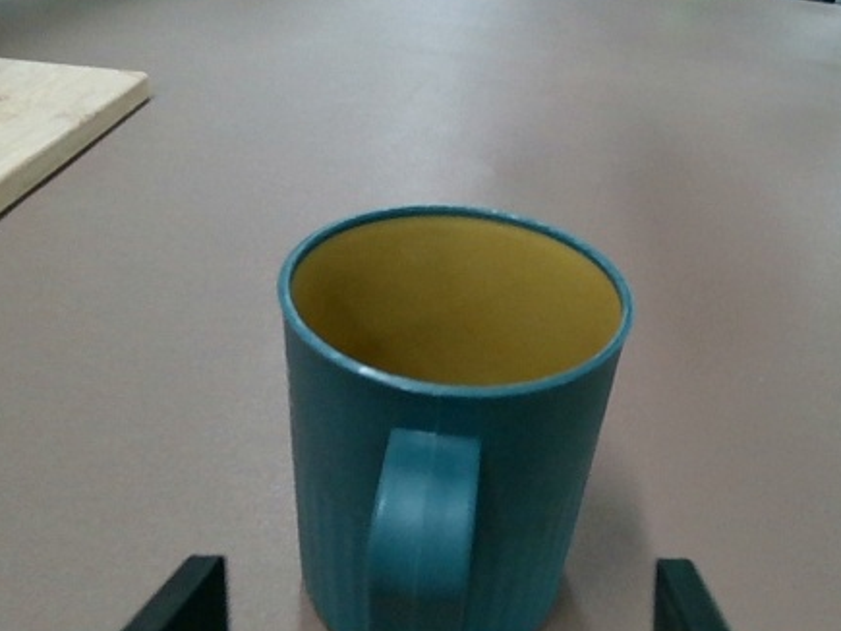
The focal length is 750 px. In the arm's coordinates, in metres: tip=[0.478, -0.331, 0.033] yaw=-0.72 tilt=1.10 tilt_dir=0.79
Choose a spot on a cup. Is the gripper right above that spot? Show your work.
Cup: at (522, 436)
Spot straight below the gripper: (442, 572)
Error right in the picture: about 0.014 m
Error up in the picture: about 0.005 m
Picture right, in the arm's axes = (cos(yaw), sin(yaw)) = (cos(-0.72), sin(-0.72)) = (0.752, -0.659)
Picture up, in the arm's axes = (-sin(yaw), cos(yaw)) = (0.659, 0.752)
Move = error right * picture right + error up * picture up = 0.014 * (0.752, -0.659) + 0.005 * (0.659, 0.752) = (0.014, -0.005) m
Target = tip + move = (0.478, -0.331) + (0.014, -0.005) = (0.492, -0.336) m
Distance to move = sqrt(0.014^2 + (-0.005)^2) = 0.015 m
Lined up (within 0.02 m)? 0.015 < 0.02, so yes
